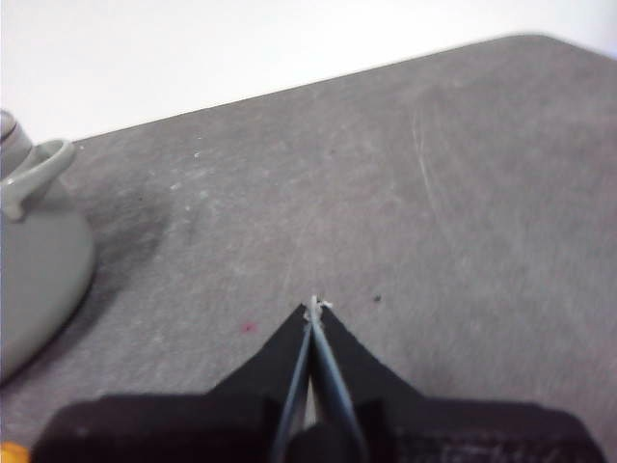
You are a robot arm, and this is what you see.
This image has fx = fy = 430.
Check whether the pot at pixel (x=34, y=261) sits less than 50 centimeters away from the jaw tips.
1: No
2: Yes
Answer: 2
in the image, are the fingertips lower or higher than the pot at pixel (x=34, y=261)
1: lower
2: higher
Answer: 1
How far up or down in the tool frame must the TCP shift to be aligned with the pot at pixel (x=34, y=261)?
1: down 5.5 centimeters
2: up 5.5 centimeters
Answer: 1
